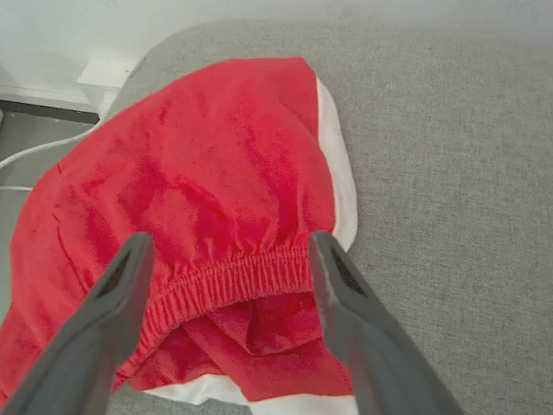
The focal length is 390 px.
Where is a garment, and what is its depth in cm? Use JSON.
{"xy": [184, 181], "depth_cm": 19.5}
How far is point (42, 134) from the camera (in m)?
0.832
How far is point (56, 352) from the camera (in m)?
0.069
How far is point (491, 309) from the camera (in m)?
0.182
